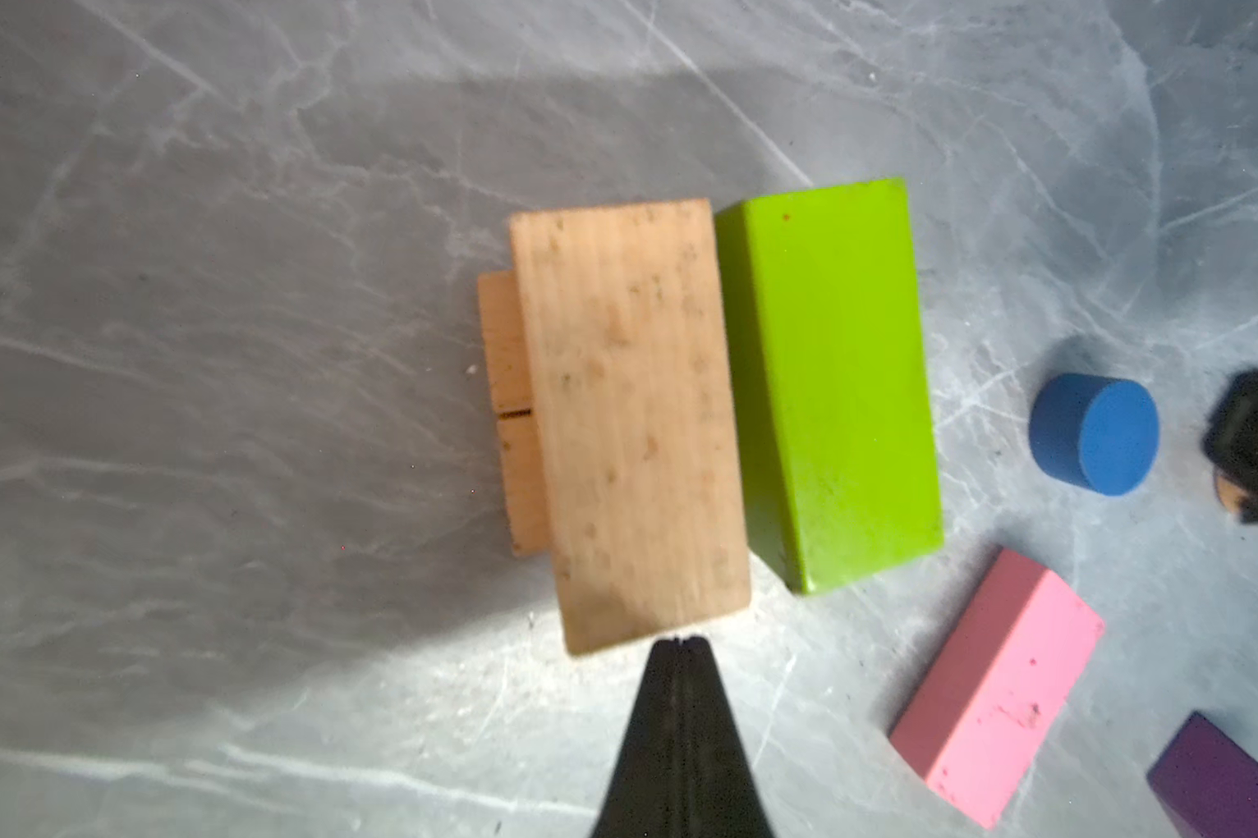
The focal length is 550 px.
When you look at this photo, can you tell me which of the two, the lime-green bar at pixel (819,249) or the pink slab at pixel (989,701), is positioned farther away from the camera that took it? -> The pink slab.
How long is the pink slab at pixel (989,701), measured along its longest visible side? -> Approx. 2.3 inches.
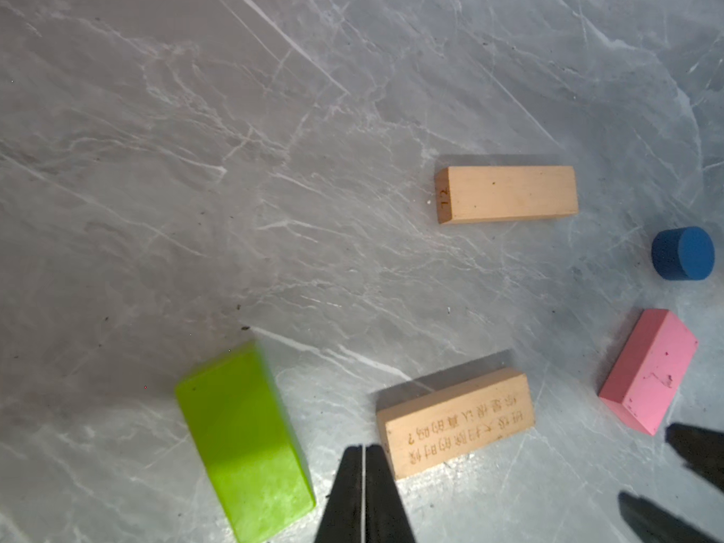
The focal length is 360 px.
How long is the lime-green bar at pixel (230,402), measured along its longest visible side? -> Approx. 2.5 inches.
